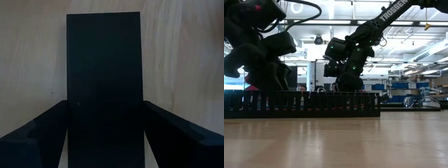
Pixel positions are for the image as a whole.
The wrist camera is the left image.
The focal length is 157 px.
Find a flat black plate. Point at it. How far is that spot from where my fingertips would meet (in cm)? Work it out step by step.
Where the fingertips would meet: pixel (104, 108), depth: about 10.9 cm
Flat black plate: pixel (103, 67), depth: about 9.4 cm
Forward = object depth - fingertip depth = 9.4 - 10.9 = -1.5 cm
Right of the fingertips: about -0.2 cm
Down from the fingertips: about -2.7 cm
Distance = sqrt(forward^2 + right^2 + down^2) = sqrt((-1.5)^2 + (-0.2)^2 + (-2.7)^2) = 3.1 cm
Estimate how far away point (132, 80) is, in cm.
9.4
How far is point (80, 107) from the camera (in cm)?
9.4
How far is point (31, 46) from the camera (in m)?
0.10
